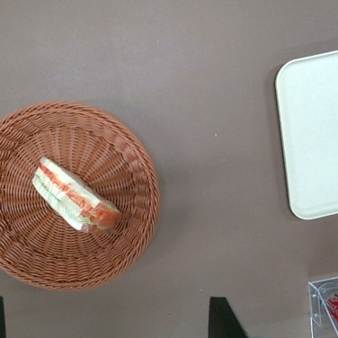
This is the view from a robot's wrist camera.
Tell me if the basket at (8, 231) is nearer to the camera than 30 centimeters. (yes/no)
No

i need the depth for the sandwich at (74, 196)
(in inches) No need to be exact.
Its depth is about 18 inches.

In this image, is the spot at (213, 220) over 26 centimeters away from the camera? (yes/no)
Yes

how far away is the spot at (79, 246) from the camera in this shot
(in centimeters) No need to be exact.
57 centimeters.

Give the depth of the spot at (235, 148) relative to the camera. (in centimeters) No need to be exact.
Depth: 59 centimeters.

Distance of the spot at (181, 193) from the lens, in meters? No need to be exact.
The camera is 0.59 meters from the spot at (181, 193).

